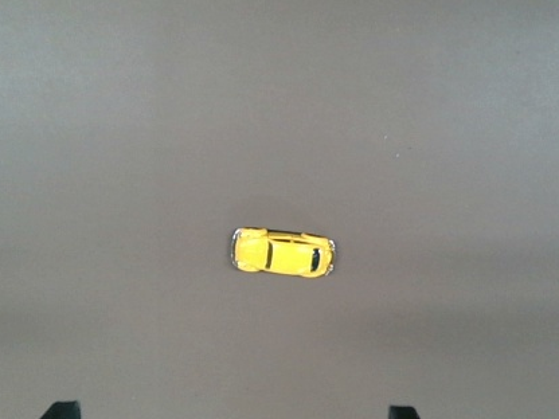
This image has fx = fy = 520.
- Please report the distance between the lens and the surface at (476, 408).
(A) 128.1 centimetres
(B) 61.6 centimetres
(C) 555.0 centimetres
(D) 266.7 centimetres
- (B) 61.6 centimetres
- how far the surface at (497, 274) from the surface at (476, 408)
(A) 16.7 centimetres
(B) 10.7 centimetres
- (A) 16.7 centimetres
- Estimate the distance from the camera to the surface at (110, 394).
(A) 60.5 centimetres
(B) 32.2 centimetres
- (A) 60.5 centimetres
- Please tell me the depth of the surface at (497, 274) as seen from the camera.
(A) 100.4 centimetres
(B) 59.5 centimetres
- (B) 59.5 centimetres
